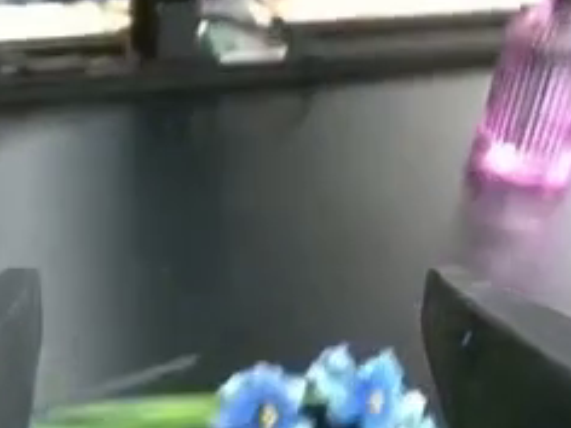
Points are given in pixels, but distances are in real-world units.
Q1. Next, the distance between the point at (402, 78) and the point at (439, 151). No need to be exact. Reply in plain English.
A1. It comes to 10 cm.

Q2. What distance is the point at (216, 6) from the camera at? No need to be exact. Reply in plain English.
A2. 59 cm.

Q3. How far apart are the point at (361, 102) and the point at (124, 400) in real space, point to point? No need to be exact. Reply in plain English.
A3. About 32 cm, straight-line.

